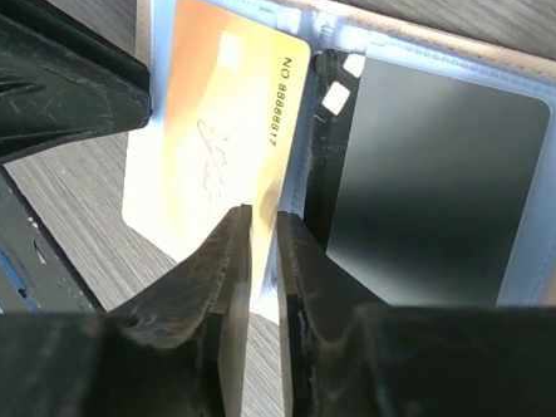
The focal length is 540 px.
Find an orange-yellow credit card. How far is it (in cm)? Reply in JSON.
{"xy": [210, 151], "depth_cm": 17.1}
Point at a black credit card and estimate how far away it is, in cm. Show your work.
Location: (428, 143)
Opposite edges: (311, 164), (521, 214)
Span in the image = sqrt((521 - 311)^2 + (214 - 164)^2) = 216 px
Physical span: about 5.4 cm
Depth = focal length * physical span / span in the image = 540 * 5.4 / 216 = 13.5 cm
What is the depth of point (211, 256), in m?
0.106
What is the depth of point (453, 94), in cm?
11.7
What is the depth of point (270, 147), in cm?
15.3
